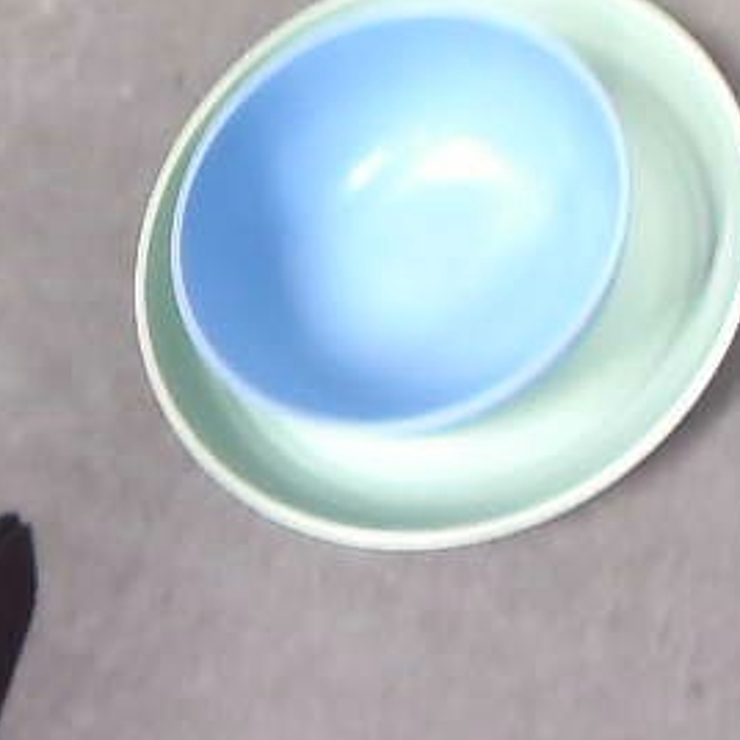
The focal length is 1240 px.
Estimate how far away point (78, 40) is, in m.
0.483
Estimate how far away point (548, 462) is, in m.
0.368
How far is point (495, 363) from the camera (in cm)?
37.7
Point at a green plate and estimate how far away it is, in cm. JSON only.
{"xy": [479, 479], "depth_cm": 37.3}
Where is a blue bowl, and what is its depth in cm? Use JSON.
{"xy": [404, 202], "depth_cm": 42.0}
